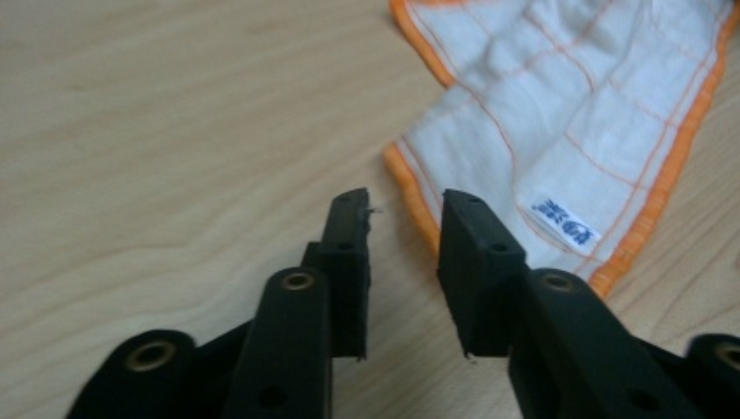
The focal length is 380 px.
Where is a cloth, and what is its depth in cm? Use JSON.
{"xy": [555, 130], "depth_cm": 17.0}
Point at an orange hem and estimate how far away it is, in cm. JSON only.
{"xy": [604, 276], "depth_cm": 13.4}
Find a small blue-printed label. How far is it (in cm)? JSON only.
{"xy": [559, 220], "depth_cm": 14.7}
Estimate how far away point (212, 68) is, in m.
0.190
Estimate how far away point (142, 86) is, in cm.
18.4
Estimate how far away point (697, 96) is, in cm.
17.6
